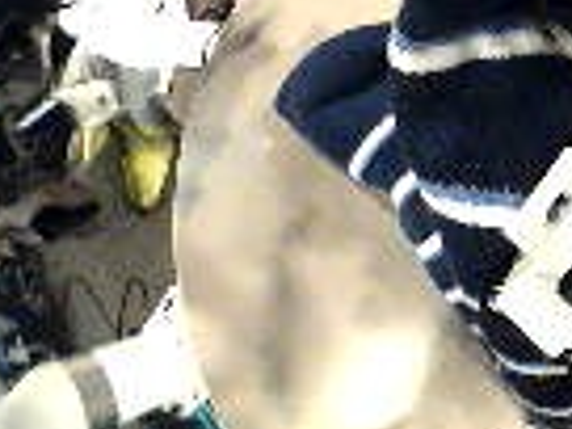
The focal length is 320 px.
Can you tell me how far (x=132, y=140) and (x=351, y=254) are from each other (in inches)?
63.03

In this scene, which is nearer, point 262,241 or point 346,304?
point 346,304

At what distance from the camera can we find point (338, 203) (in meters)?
0.22

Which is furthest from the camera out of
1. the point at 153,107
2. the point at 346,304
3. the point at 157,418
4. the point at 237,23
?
the point at 153,107

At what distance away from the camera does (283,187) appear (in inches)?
9.90

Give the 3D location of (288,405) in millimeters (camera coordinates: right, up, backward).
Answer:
(-7, -161, -248)

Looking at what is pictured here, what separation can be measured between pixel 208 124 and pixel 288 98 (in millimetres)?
139

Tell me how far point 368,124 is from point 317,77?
0.04m

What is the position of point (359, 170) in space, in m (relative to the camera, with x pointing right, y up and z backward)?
(0.036, 0.023, -0.159)

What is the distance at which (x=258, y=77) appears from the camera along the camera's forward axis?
0.903 feet

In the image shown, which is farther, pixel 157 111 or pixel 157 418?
pixel 157 111

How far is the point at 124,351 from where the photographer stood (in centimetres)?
35.6

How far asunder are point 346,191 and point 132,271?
6.147ft

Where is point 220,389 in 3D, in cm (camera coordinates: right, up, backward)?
(-7.4, -16.7, -29.7)

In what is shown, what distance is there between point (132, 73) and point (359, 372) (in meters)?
1.37

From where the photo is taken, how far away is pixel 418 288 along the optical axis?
0.19 meters

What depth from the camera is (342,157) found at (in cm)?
16.7

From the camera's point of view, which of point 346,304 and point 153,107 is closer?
point 346,304

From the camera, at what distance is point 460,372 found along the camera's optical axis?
16.6 cm

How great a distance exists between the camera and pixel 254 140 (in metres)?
0.27

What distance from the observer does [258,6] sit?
0.937 feet

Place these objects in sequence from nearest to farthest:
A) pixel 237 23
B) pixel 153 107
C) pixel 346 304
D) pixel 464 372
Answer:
pixel 464 372
pixel 346 304
pixel 237 23
pixel 153 107

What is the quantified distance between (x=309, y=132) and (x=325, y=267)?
0.314ft
